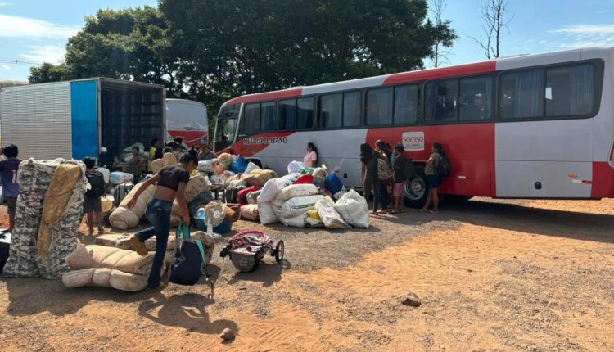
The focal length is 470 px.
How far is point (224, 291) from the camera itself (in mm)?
5215

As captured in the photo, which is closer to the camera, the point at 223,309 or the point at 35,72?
the point at 223,309

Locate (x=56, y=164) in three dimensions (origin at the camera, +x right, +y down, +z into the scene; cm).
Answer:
(-317, -15, 591)

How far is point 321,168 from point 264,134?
4.04 meters

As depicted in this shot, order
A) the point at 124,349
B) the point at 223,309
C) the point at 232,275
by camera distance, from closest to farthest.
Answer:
the point at 124,349 < the point at 223,309 < the point at 232,275

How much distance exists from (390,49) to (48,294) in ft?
65.0

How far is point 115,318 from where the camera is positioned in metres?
4.52

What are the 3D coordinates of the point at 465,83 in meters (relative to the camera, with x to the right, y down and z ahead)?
(3.48, -2.03, 10.30)

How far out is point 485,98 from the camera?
9.94m

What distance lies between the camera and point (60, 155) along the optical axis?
47.7 feet

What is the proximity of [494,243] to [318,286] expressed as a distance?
3.79 meters

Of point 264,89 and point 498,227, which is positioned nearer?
point 498,227

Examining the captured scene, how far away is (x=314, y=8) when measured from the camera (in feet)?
71.4

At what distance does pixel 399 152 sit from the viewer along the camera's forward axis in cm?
1059

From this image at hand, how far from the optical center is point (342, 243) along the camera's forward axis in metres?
7.59

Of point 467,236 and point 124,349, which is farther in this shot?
point 467,236

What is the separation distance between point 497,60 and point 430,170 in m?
2.68

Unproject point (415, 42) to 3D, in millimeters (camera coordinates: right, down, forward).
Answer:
(5227, -6449, 22562)

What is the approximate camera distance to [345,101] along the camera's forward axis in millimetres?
12781

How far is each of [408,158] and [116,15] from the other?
28.2m

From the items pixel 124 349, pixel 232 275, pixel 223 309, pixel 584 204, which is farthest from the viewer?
pixel 584 204

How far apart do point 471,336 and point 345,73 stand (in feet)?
61.5

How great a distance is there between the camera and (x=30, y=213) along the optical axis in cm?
580
